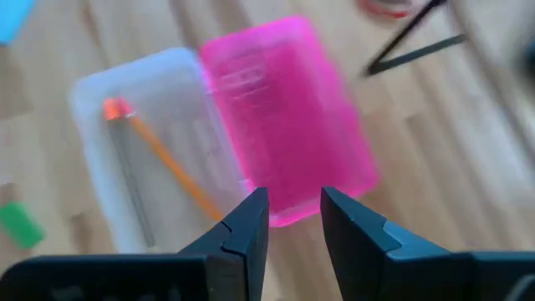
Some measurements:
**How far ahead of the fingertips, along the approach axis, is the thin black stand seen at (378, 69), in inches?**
10.6 inches forward.

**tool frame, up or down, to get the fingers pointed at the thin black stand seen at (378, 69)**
It's up in the gripper's frame.

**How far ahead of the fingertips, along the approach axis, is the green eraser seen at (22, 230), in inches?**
5.3 inches forward.

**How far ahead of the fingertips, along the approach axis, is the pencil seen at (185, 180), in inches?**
6.9 inches forward.

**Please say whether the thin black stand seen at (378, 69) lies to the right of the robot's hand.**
yes

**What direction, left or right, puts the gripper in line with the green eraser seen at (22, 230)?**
Hmm, left.

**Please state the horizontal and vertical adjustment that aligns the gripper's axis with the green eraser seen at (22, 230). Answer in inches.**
Shift 10.5 inches left and 4.6 inches down.

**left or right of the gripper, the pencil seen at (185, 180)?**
I'd say left.

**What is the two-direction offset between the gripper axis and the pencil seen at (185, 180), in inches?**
It's 4.2 inches left and 3.2 inches down.

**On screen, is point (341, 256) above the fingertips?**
No.

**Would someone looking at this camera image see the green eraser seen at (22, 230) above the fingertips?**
No.

